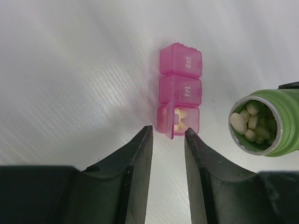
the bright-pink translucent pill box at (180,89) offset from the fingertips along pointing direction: 2.0 in.
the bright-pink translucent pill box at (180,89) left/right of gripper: Right.
